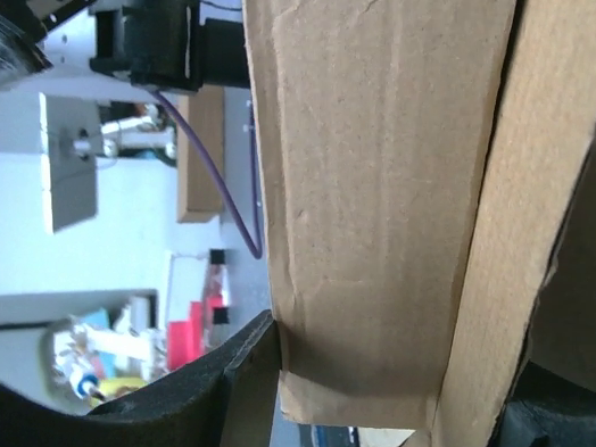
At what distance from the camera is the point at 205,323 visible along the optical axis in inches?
36.19

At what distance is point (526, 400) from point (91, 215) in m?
1.473

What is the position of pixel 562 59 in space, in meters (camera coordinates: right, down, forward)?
(0.035, -0.022, 0.061)

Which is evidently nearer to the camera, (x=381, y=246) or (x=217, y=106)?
(x=381, y=246)

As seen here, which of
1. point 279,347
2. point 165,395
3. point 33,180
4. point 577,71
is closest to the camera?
point 577,71

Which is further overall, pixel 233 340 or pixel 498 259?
pixel 233 340

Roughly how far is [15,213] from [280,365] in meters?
2.838

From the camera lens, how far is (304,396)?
135 mm

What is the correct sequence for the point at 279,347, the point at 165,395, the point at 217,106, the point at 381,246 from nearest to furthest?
the point at 165,395, the point at 381,246, the point at 279,347, the point at 217,106

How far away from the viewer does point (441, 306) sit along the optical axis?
108 mm

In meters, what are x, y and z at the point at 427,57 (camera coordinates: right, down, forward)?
(0.022, -0.029, 0.082)

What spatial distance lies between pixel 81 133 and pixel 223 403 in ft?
4.419

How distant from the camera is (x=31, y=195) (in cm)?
263.7

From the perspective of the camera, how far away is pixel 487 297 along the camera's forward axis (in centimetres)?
8.9

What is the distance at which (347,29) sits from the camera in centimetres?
8.3

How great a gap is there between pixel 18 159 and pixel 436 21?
9.603ft

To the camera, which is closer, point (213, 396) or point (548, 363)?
point (213, 396)

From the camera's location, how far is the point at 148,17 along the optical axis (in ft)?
1.398

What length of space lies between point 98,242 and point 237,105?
84.59 inches

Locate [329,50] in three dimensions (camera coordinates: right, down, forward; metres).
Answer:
(0.006, -0.030, 0.086)

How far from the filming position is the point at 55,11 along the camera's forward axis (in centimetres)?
24.9

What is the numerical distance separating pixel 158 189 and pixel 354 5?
9.077ft

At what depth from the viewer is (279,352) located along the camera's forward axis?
0.132 meters
